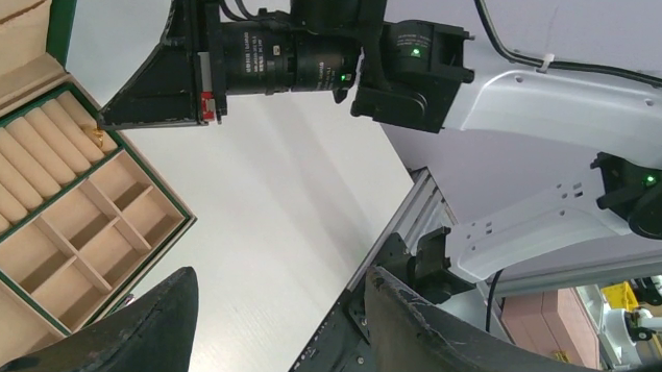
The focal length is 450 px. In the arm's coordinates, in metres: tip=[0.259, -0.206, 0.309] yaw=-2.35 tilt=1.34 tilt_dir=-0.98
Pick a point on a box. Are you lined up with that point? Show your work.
Box: pixel (14, 216)
Spot straight below the gripper: (56, 343)
Gap right in the image ≈ -0.048 m
Gap up in the image ≈ 0.085 m
Image right, in the arm's axes = (cos(yaw), sin(yaw)) = (cos(-2.35), sin(-2.35)) = (-0.703, -0.711)
Image up, in the arm's axes = (-sin(yaw), cos(yaw)) = (0.711, -0.703)
Move = gap right × image right + gap up × image up = -0.048 × (-0.703, -0.711) + 0.085 × (0.711, -0.703) = (0.094, -0.026) m
New position = tip + move = (0.259, -0.206) + (0.094, -0.026) = (0.353, -0.232) m
Length of the move = √(0.094² + (-0.026)²) = 0.098 m
Lined up (within 0.02 m)? 0.098 ≥ 0.02, so no
